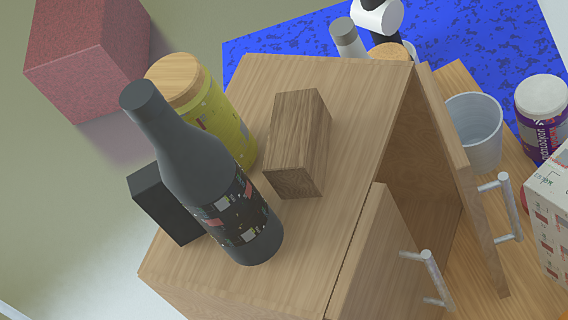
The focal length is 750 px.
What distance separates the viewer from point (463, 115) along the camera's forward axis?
1.031m

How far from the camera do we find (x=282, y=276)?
70.0cm

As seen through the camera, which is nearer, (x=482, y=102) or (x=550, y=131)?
(x=550, y=131)

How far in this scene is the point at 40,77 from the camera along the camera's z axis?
253.1 centimetres

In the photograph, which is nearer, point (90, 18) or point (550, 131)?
point (550, 131)

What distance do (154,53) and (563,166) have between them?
2222 millimetres

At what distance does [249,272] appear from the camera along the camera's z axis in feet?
2.349

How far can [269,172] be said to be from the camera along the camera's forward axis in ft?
2.320

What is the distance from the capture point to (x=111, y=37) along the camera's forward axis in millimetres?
2535

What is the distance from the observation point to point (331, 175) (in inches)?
29.28

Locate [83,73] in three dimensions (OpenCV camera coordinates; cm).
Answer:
(-67.9, -29.1, 253.4)

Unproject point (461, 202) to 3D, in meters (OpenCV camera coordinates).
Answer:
(0.237, 0.056, 1.001)

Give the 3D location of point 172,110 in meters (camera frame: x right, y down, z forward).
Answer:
(-0.086, -0.038, 0.580)

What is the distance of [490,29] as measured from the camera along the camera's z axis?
3.838ft

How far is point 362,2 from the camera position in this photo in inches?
42.11

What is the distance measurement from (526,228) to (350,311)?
0.386 metres

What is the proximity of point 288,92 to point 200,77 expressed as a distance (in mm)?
103

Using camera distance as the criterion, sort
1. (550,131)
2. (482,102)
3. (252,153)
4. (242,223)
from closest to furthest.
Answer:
(242,223)
(252,153)
(550,131)
(482,102)

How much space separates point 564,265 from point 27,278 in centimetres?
194.8

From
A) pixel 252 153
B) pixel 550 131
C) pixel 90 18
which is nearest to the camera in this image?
pixel 252 153

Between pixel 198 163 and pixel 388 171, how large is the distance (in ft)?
1.468

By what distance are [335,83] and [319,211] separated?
0.159 meters

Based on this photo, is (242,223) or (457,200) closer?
(242,223)
